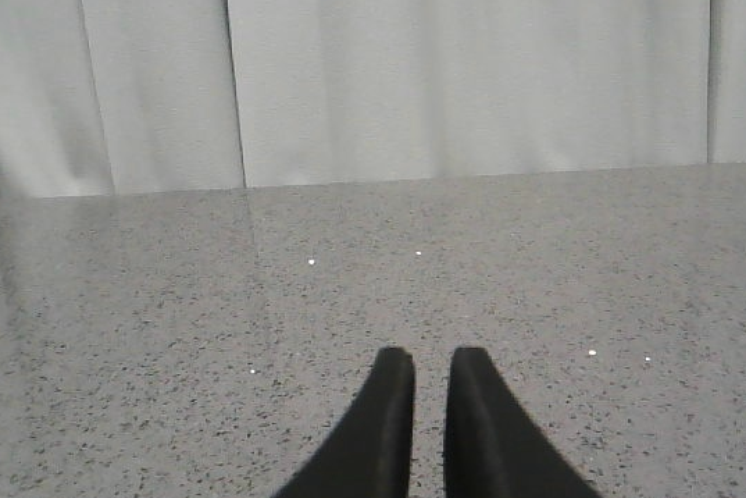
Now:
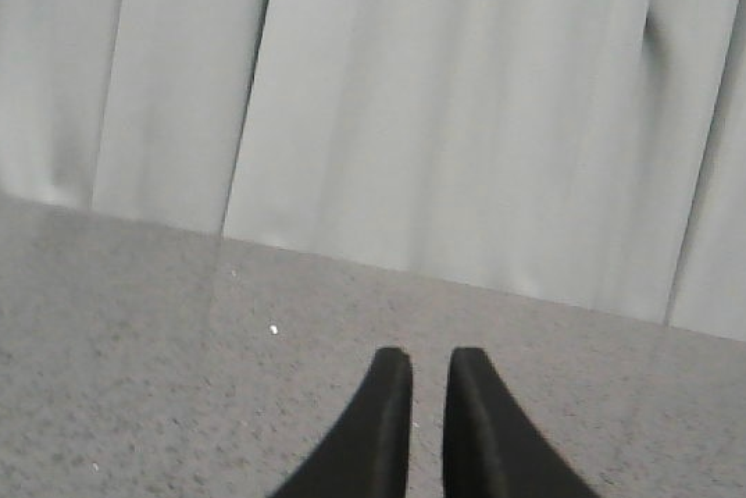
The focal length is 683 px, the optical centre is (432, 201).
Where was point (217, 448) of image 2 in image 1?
[275, 382]
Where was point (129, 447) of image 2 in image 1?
[190, 400]
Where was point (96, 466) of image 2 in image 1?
[162, 425]
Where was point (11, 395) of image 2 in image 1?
[70, 380]
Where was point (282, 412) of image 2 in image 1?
[333, 335]
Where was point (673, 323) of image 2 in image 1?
[716, 159]
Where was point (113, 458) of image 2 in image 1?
[177, 414]
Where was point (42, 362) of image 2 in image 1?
[94, 343]
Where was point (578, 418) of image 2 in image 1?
[631, 272]
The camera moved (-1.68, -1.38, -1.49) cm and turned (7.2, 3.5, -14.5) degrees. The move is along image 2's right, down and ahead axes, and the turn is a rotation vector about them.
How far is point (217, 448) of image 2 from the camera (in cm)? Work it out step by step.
In image 1: (275, 382)
Lens distortion: small
Without the rotation = (275, 382) rotated by (-7.2, -3.5, 14.5) degrees = (169, 427)
Parallax in x = 169 - 217 = -48 px
Pixels from centre = 169 - 432 = -263 px
Depth = (focal length · move right - pixels from centre · move ahead) / parallax = (683 · (-1.68) - (-263) · (-1.49)) / (-48) = (-1147.44 - 391.87) / (-48) = -1539.31 / (-48) = 32.1 cm
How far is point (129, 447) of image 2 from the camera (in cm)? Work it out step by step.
In image 1: (190, 400)
Lens distortion: small
Without the rotation = (190, 400) rotated by (-7.2, -3.5, 14.5) degrees = (75, 424)
Parallax in x = 75 - 129 = -54 px
Pixels from centre = 75 - 432 = -357 px
Depth = (focal length · move right - pixels from centre · move ahead) / parallax = (683 · (-1.68) - (-357) · (-1.49)) / (-54) = (-1147.44 - 531.93) / (-54) = -1679.37 / (-54) = 31.1 cm
